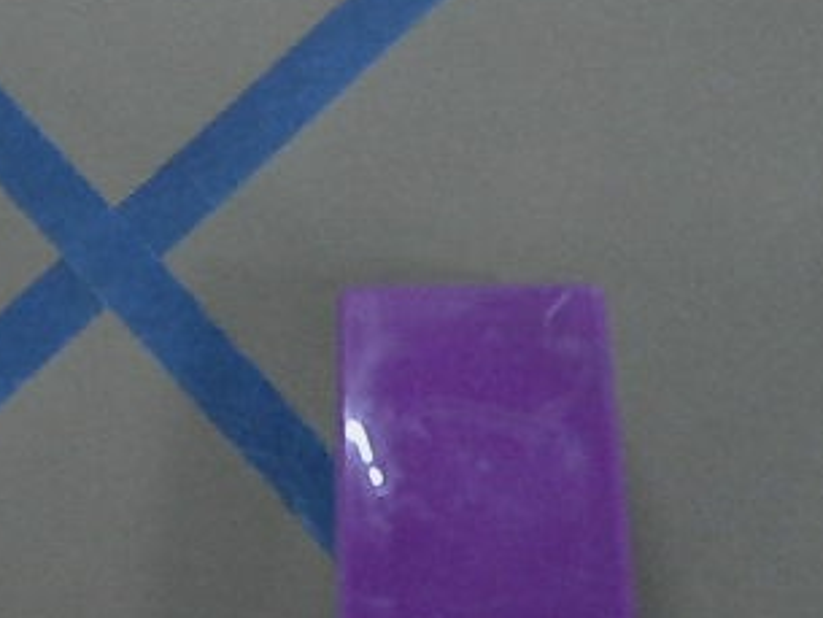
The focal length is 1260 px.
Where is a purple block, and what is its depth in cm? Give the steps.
Location: (487, 597)
Opposite edges: (338, 543), (627, 543)
Size in the image = 627 - 338 = 289 px
Real size: about 3.1 cm
Depth = focal length * real size / size in the image = 1260 * 3.1 / 289 = 13.5 cm
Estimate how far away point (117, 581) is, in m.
0.17
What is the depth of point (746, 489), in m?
0.17
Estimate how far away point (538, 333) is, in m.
0.14
